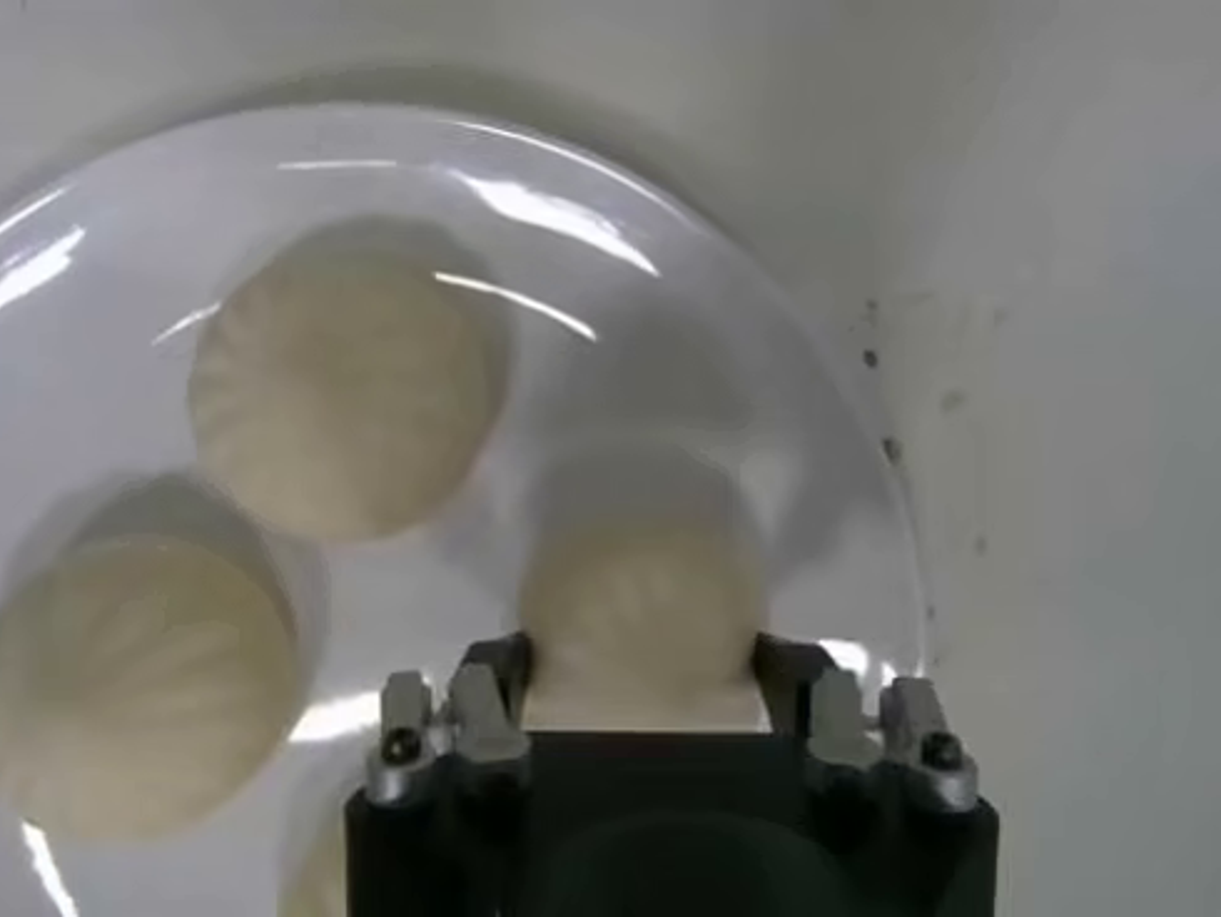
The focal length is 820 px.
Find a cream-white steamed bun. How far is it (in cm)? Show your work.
Position in the image: (133, 688)
Edge pixels: (22, 585), (230, 793)
Span in the image = sqrt((230 - 22)**2 + (793 - 585)**2) = 294 px
True span ~ 7.8 cm
Distance from the camera = focal length * true span / span in the image = 820 * 7.8 / 294 = 21.8 cm
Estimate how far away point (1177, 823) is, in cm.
27.0
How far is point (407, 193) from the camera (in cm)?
22.4
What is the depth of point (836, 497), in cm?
23.5
